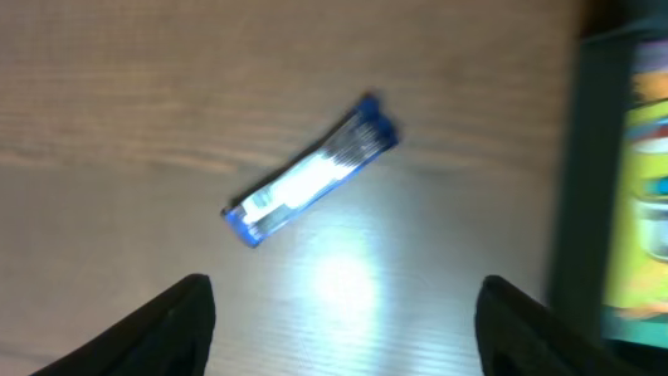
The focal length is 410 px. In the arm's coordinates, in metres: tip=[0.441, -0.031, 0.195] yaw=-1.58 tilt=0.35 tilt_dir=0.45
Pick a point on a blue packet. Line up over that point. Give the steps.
Blue packet: pixel (361, 137)
Spot straight below the gripper: (385, 159)
Gap right in the picture ~ -0.015 m
Gap up in the picture ~ 0.017 m
Picture right, in the arm's axes = (cos(yaw), sin(yaw)) = (cos(-1.58), sin(-1.58)) = (-0.009, -1.000)
Picture up, in the arm's axes = (-sin(yaw), cos(yaw)) = (1.000, -0.009)
Move = gap right * picture right + gap up * picture up = -0.015 * (-0.009, -1.000) + 0.017 * (1.000, -0.009) = (0.017, 0.015) m
New position = tip + move = (0.441, -0.031) + (0.017, 0.015) = (0.458, -0.016) m
Distance to move = sqrt(0.017**2 + 0.015**2) = 0.023 m
Lined up before moving (within 0.02 m)? 0.023 >= 0.02, so no
